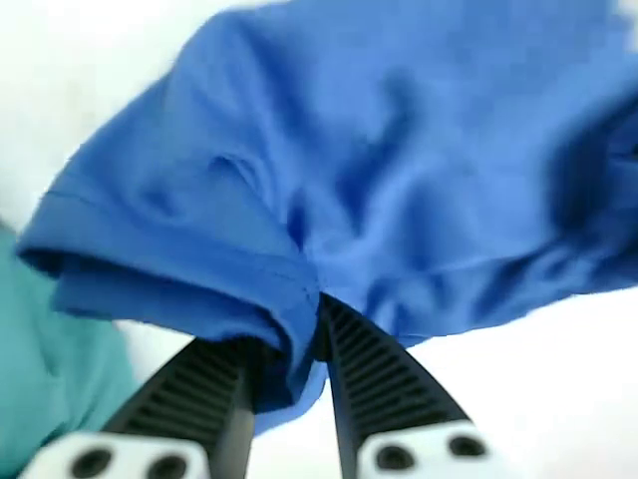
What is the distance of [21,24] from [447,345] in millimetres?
200

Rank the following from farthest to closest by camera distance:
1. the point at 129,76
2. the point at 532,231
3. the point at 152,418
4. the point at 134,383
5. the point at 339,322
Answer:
the point at 134,383 > the point at 532,231 > the point at 129,76 > the point at 339,322 > the point at 152,418

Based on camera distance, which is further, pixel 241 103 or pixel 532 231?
pixel 532 231

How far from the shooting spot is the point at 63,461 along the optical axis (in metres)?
0.070

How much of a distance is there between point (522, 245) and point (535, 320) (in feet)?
0.185

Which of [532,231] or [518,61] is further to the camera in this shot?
[532,231]

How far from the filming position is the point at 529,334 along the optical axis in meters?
0.207

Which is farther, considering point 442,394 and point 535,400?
point 535,400

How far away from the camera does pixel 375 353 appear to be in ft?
0.330

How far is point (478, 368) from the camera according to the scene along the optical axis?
0.218 m

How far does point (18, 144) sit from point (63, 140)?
1.6 centimetres

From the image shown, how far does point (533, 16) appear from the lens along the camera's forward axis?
0.127 meters

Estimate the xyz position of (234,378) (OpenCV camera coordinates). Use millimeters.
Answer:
(-18, 29, 94)

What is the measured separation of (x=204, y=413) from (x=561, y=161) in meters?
0.136

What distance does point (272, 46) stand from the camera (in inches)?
4.93

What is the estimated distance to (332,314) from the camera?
117 millimetres

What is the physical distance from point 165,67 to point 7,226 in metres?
0.088

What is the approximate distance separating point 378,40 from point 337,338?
3.29 inches

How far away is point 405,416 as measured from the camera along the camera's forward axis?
83mm

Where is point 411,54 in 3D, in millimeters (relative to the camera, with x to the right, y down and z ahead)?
(27, -53, 130)

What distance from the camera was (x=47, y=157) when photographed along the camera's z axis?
0.506ft

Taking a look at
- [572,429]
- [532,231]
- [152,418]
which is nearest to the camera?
[152,418]

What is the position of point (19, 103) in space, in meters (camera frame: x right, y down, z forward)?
(-0.095, -0.043, 0.144)
